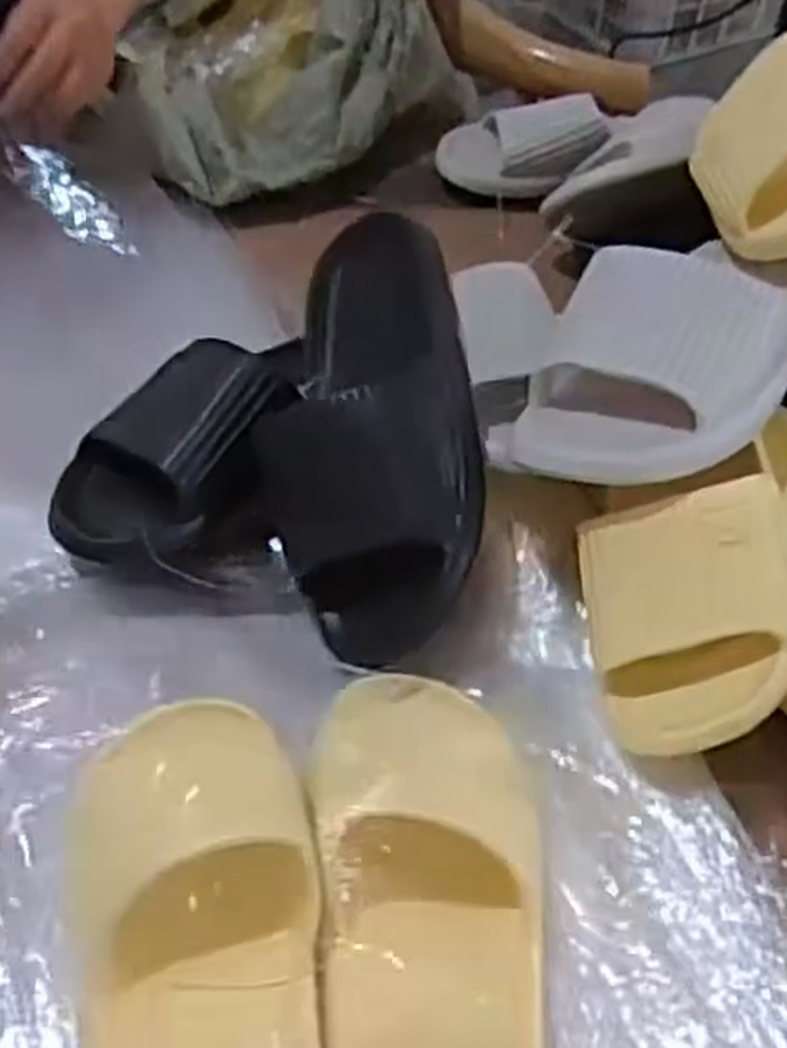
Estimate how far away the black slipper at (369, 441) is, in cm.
59.0
